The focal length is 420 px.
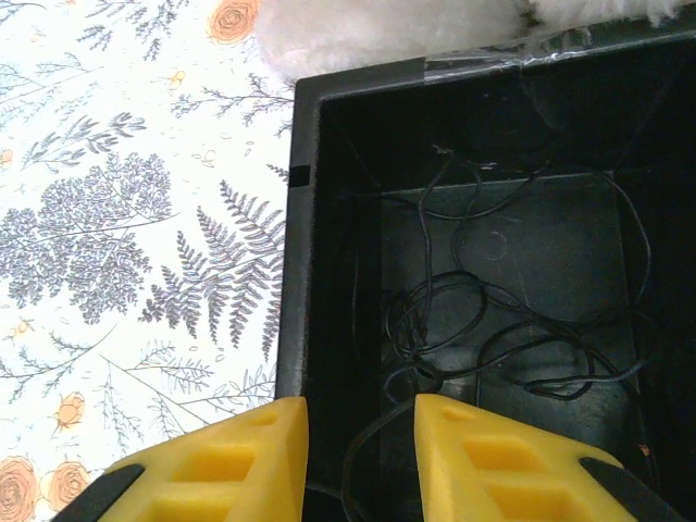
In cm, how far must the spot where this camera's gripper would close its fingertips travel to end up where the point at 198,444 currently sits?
3.6

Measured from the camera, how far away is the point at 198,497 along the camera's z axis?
0.197 feet

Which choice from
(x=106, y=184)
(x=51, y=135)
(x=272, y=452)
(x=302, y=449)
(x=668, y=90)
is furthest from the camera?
(x=51, y=135)

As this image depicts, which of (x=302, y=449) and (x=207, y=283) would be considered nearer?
(x=302, y=449)

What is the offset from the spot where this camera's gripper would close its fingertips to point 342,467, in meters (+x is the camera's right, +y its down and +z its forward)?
(-0.005, 0.031, 0.040)

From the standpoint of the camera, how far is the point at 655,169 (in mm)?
135

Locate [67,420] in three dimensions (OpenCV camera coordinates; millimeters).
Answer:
(-157, 88, 232)

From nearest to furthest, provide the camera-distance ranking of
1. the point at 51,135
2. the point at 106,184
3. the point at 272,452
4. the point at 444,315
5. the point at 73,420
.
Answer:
the point at 272,452
the point at 444,315
the point at 73,420
the point at 106,184
the point at 51,135

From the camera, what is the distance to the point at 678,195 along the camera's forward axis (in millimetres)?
121

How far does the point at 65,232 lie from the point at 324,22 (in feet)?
0.673

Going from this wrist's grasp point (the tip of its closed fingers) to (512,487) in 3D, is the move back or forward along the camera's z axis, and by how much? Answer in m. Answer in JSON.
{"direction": "back", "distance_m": 0.035}

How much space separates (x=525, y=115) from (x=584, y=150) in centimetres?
3.7

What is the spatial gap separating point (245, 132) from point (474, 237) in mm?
141

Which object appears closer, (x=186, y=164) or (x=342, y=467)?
(x=342, y=467)

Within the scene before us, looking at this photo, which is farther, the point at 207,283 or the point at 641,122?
the point at 207,283

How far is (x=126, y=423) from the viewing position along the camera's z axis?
22.1cm

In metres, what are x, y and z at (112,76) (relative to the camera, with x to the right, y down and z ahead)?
(-0.162, -0.125, 0.284)

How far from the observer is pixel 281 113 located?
234mm

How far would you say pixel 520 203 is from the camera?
0.180 meters

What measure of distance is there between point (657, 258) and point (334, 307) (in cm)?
10.7

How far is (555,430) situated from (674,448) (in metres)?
0.036

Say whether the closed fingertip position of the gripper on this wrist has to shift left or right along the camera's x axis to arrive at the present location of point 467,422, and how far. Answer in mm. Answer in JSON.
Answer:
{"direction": "right", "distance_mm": 19}

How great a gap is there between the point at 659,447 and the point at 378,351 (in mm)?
105

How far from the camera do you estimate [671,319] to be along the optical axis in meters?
0.130

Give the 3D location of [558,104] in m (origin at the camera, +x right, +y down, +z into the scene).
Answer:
(0.064, -0.048, 0.130)

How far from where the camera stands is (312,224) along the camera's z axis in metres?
0.124

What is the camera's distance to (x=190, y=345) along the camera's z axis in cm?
21.9
